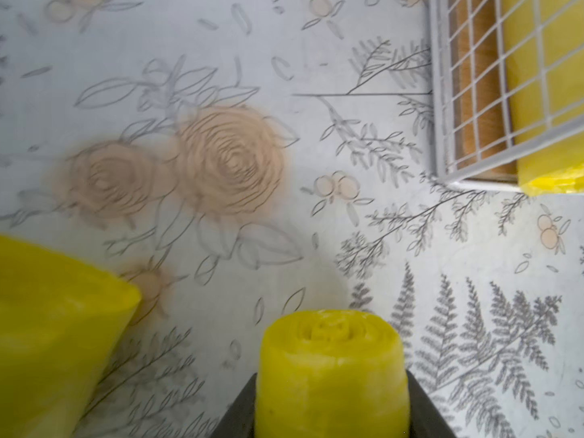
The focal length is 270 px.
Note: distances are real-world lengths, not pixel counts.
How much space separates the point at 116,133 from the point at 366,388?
11.5 cm

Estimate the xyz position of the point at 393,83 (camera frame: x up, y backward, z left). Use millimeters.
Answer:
(59, -122, -47)

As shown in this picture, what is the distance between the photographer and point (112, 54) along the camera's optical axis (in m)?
0.114

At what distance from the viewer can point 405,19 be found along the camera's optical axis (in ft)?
0.415

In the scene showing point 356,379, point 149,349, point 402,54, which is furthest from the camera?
point 402,54

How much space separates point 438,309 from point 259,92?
116 mm

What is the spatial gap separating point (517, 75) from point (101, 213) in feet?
0.548

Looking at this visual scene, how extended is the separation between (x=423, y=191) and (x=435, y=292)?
0.140 ft

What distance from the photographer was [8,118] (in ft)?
0.355

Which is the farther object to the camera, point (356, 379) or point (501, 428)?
point (501, 428)

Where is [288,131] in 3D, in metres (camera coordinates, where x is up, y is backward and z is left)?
(0.034, -0.116, 0.000)

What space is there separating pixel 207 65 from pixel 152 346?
10.1 cm

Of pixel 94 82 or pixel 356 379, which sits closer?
pixel 356 379

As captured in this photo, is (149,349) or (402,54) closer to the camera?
(149,349)

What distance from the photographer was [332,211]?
11.3 centimetres

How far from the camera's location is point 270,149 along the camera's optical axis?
0.114 m

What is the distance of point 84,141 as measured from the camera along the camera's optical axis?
0.109 meters

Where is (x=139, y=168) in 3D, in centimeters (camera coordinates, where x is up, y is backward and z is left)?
(1.7, -10.9, 5.5)

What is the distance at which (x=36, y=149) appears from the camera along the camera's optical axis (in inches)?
4.24

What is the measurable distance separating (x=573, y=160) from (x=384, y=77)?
79 millimetres

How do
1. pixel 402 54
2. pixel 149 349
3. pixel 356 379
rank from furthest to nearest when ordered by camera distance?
pixel 402 54 > pixel 149 349 > pixel 356 379

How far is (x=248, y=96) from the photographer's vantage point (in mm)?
116

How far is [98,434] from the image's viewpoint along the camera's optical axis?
9.7cm
